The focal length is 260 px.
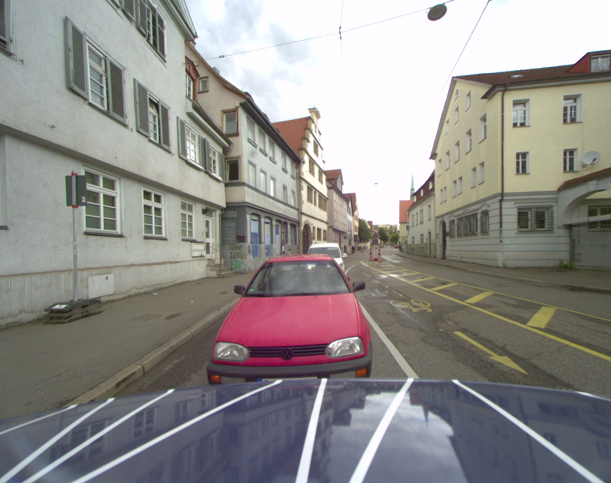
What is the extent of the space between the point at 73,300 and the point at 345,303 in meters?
6.32

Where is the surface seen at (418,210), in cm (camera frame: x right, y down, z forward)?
(1595, -437, 3484)

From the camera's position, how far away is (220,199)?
44.8ft

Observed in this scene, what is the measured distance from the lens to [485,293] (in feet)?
26.6

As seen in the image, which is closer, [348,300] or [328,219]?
[348,300]

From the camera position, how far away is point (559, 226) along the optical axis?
551 inches

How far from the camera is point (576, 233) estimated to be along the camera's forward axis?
1383cm

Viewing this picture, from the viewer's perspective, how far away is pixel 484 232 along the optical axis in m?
16.7

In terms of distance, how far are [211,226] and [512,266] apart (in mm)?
17396

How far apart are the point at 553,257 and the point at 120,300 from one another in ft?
68.3

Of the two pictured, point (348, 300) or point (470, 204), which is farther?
point (470, 204)

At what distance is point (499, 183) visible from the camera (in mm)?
14766

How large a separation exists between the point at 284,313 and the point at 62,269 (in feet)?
19.3

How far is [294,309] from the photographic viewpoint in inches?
121

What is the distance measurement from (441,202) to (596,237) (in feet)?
40.2

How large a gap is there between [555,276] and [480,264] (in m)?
5.81

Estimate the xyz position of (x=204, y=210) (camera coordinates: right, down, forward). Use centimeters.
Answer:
(-471, -143, 1252)

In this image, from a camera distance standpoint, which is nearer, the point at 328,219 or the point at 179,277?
the point at 179,277

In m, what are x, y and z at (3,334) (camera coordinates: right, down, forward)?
(-5.24, 1.63, 4.82)

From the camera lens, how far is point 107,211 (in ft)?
24.7

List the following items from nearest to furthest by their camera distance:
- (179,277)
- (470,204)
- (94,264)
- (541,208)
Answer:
1. (94,264)
2. (179,277)
3. (541,208)
4. (470,204)

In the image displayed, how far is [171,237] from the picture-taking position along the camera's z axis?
994cm

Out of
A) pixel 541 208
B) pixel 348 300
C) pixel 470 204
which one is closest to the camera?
pixel 348 300
